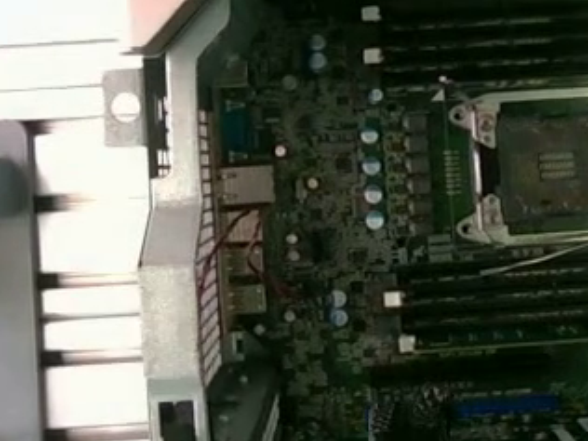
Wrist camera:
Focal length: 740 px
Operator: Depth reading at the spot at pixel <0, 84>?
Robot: 39.1 centimeters
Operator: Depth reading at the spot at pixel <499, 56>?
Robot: 34.9 centimeters
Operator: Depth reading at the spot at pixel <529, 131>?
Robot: 35.0 centimeters
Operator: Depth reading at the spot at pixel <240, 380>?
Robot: 33.5 centimeters
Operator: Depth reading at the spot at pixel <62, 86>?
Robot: 38.8 centimeters
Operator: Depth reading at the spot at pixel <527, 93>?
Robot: 34.9 centimeters
